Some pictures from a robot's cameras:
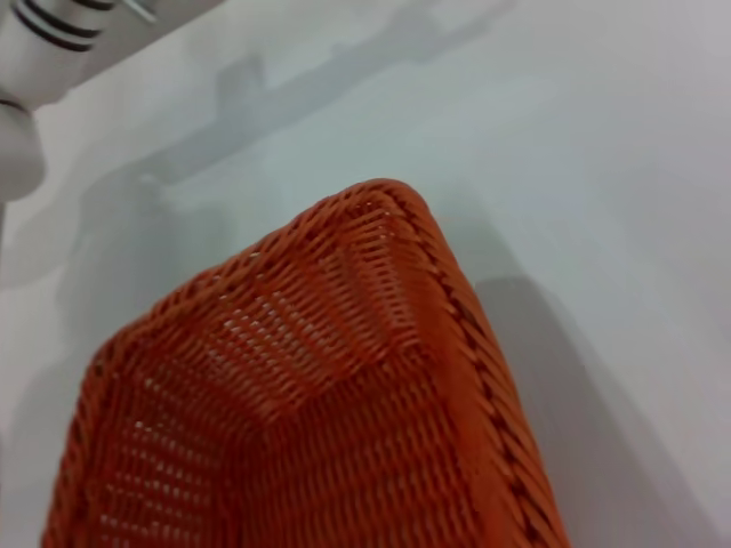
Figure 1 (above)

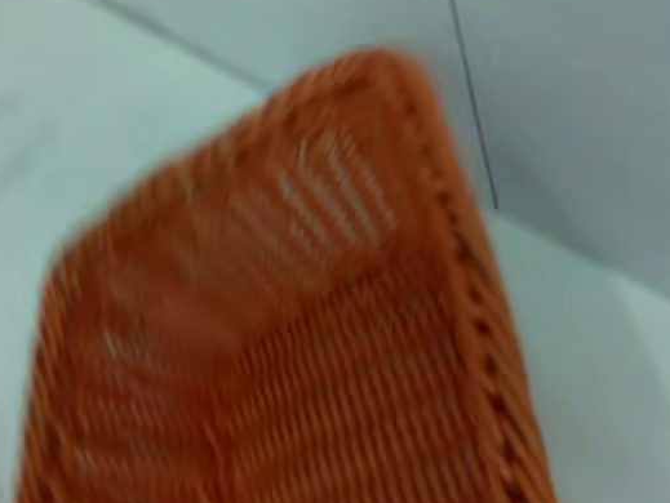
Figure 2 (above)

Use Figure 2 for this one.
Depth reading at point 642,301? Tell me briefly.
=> I'd say 451mm.
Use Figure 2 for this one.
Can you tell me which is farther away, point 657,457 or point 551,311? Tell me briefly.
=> Point 551,311, by depth.
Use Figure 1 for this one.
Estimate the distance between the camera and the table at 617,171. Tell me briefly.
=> 407mm from the camera.
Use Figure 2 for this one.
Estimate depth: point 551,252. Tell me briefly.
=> Looks like 491mm.
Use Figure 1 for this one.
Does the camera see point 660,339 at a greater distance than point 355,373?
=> No.
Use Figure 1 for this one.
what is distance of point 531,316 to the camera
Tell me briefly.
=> Looks like 385mm.
